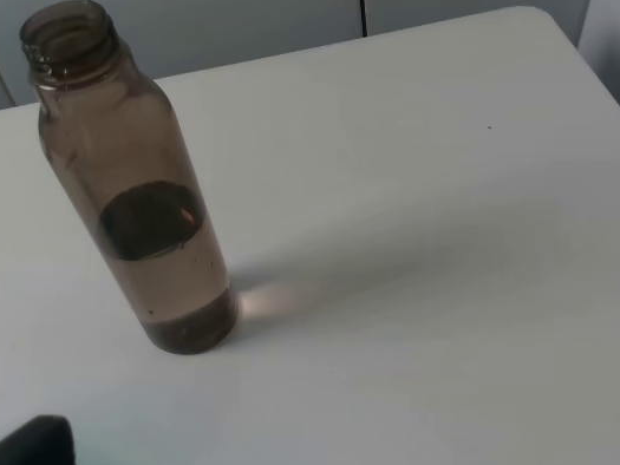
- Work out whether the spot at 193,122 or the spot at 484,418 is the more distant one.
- the spot at 193,122
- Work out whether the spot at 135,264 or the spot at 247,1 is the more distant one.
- the spot at 247,1
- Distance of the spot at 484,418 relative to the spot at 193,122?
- 0.338 meters
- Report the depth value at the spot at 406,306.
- 0.453 meters
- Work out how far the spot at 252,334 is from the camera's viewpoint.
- 0.452 meters
